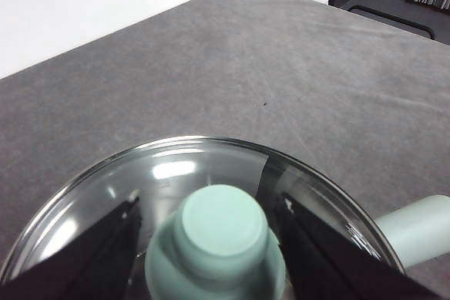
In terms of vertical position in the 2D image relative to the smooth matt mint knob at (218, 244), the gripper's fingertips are further up.
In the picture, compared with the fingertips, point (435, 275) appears lower.
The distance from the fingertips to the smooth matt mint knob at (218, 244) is 22 millimeters.
